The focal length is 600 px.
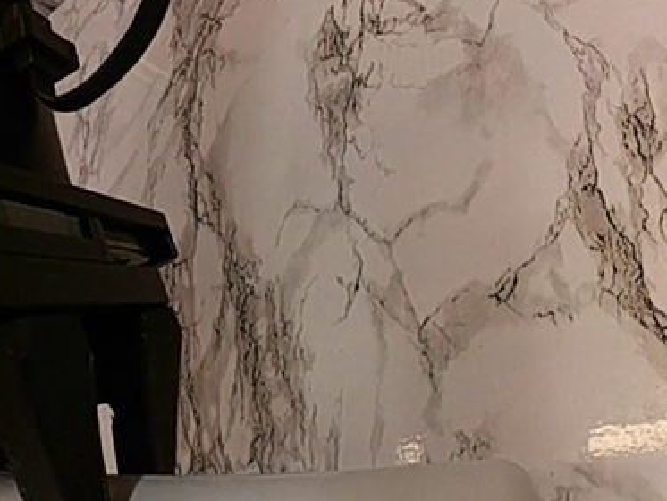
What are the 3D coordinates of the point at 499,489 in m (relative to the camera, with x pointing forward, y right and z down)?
(0.097, 0.029, 0.042)

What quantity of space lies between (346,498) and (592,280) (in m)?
0.135

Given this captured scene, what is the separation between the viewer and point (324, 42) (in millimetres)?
324

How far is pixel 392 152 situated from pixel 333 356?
9.4 centimetres

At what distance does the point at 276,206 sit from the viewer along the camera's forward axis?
30.8cm

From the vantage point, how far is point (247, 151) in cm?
33.6

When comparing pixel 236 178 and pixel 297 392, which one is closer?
pixel 297 392

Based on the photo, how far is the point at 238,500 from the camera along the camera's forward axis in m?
0.104

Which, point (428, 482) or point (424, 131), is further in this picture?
point (424, 131)

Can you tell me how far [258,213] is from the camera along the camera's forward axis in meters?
0.314

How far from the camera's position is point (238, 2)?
0.398 meters

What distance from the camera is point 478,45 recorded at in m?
0.257

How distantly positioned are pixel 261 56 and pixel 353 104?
3.75 inches

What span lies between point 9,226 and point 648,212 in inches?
7.50

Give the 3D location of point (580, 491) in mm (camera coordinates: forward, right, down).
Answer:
(177, 81, 80)

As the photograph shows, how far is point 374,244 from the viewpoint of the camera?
0.261 metres

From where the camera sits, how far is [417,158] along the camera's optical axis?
0.853 ft

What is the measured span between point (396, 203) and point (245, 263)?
0.092 metres

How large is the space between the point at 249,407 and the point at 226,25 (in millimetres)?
260

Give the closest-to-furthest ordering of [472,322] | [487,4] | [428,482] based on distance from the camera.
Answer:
1. [428,482]
2. [472,322]
3. [487,4]

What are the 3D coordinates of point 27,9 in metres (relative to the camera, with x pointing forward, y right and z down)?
(0.122, -0.072, -0.056)

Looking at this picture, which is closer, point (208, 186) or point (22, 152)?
point (22, 152)

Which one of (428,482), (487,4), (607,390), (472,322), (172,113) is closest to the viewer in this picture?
(428,482)
